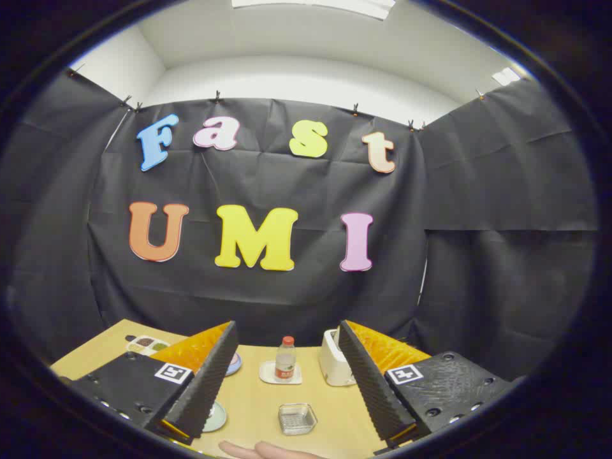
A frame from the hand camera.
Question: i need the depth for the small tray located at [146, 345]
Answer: 47.6cm

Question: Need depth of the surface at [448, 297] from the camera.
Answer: 69.5cm

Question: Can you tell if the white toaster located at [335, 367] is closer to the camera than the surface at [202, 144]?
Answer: Yes

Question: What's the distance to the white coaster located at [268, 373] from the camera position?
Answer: 51.1cm

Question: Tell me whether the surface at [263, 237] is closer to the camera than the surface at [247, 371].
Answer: No

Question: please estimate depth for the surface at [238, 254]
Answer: 84.4cm

